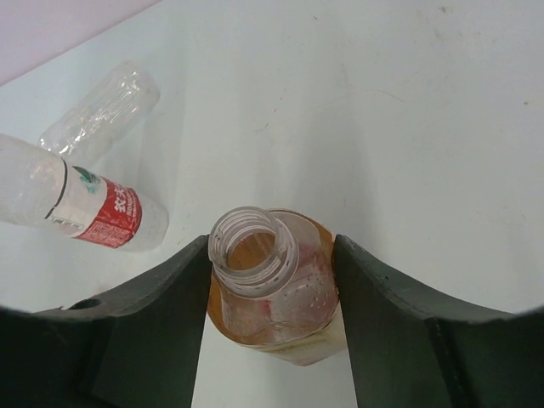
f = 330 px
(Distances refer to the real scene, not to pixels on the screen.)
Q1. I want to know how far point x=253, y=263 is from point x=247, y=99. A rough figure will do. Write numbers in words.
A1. Thirty centimetres.

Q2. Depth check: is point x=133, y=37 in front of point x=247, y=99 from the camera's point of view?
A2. No.

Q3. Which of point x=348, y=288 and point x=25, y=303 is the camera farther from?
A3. Point x=25, y=303.

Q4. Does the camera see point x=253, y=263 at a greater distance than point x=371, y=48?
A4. No.

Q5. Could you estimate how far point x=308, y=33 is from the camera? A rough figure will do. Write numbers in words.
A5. Thirty-eight centimetres.

